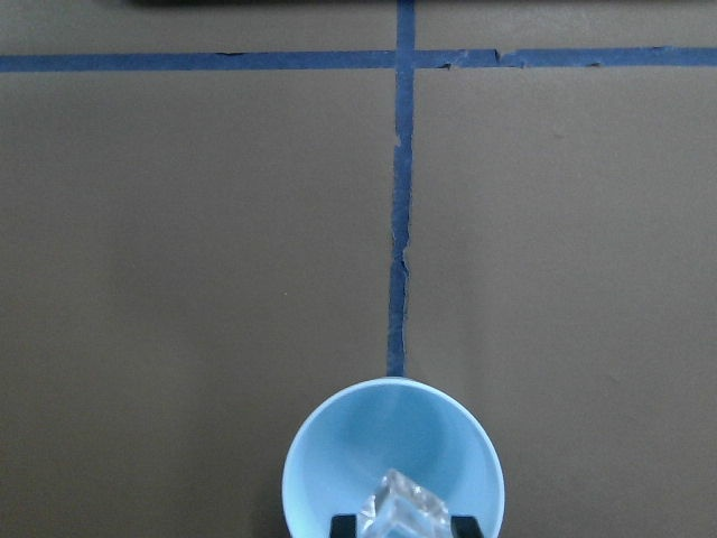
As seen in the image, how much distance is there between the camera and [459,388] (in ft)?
0.859

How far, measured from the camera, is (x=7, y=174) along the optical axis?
11.39 inches

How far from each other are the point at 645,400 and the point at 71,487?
0.299 metres

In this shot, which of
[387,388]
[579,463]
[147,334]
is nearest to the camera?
[387,388]

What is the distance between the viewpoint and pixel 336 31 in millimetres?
280

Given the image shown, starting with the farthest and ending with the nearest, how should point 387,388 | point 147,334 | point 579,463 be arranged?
point 147,334 > point 579,463 > point 387,388

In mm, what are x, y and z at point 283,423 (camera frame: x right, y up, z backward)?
(-39, -80, -268)

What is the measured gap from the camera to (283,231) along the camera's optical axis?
27.5cm

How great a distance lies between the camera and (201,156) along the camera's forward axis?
281 mm

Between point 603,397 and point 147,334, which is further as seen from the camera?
point 147,334

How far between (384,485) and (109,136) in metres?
0.236

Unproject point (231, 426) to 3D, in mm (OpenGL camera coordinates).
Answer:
(-67, -83, -270)

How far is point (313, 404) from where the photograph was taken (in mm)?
267

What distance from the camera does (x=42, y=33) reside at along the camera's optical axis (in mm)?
294

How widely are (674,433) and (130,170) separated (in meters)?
0.312

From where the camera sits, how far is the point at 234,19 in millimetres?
285

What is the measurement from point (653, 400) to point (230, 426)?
0.700 ft

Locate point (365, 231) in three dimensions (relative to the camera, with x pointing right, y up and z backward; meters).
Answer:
(0.003, 0.019, -0.271)

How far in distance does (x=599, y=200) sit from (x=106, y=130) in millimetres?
266

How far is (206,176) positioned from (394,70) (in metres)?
0.116

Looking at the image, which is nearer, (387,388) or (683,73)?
(387,388)

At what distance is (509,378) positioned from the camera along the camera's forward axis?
260mm

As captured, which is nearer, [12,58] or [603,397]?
[603,397]
